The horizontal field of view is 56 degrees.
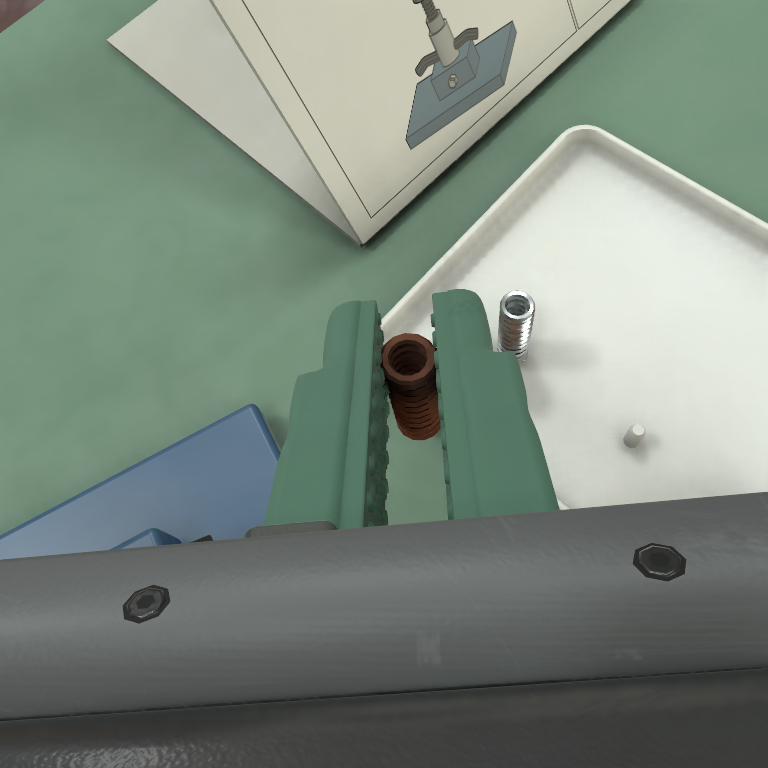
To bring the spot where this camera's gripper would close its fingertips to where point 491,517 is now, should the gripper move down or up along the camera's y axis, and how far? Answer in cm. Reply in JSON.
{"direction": "down", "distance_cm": 2.5}

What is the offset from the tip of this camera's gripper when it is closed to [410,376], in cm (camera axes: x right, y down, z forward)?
(0.0, 0.9, -1.7)

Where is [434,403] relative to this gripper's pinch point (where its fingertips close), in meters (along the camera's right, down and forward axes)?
(0.006, 0.015, 0.001)

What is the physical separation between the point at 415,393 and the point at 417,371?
1.5 cm

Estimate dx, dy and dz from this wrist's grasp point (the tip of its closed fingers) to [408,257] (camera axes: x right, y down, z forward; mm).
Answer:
(5, -43, 147)

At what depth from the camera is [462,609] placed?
0.221 ft

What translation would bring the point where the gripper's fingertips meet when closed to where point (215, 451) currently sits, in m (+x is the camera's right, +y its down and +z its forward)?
(-0.068, 0.036, 0.106)

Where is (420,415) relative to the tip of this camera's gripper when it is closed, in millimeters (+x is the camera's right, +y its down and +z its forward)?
(3, 18, 1)

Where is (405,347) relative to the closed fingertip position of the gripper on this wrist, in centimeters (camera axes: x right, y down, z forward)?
(-0.1, 0.3, -1.0)

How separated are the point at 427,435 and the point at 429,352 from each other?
37 mm

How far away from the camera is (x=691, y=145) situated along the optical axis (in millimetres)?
315

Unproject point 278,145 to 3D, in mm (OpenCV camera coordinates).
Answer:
(-49, -111, 338)

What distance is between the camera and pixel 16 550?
0.867 ft

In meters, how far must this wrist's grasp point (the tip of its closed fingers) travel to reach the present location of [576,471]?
0.126

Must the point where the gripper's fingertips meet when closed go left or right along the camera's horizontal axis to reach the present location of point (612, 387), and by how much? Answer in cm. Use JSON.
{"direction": "right", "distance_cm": 8.0}

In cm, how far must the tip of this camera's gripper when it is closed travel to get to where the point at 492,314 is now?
13.4

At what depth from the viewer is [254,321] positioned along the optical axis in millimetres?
307

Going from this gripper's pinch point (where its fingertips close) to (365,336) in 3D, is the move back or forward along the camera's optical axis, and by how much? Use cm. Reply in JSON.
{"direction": "back", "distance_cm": 1.9}

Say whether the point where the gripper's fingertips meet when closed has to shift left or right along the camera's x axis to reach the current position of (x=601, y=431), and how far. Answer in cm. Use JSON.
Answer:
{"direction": "right", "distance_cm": 7.4}
